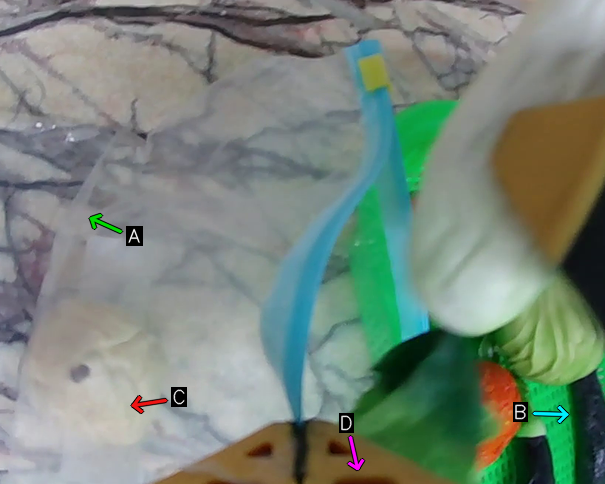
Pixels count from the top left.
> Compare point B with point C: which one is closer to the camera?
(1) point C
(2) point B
1
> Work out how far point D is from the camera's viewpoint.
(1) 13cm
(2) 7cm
2
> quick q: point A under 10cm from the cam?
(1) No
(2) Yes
1
